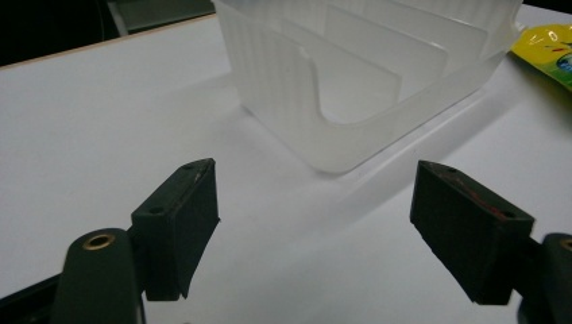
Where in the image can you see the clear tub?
[378, 74]

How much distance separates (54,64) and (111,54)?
0.191ft

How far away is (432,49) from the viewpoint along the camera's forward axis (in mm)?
209

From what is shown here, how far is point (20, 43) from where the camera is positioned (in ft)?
4.049

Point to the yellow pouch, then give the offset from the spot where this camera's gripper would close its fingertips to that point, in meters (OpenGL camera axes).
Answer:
[549,50], offset (0.255, 0.120, -0.179)

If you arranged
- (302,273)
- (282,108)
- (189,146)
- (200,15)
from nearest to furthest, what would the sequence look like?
(302,273), (282,108), (189,146), (200,15)

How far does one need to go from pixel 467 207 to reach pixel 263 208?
5.18 inches

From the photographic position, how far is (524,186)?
0.659ft

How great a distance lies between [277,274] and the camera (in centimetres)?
16.0

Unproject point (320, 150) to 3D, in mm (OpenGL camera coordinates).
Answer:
(22, 8, -189)

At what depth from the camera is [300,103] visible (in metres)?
0.175

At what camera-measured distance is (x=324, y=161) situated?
197 mm

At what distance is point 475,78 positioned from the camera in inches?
9.62

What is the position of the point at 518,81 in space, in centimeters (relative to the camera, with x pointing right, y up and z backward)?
(23.5, 8.2, -29.4)

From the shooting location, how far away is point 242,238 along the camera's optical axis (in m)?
0.176

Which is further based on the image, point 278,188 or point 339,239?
point 278,188

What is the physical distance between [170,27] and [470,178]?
41.3 cm

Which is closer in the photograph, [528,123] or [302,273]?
[302,273]

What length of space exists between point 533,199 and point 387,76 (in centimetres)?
12.8
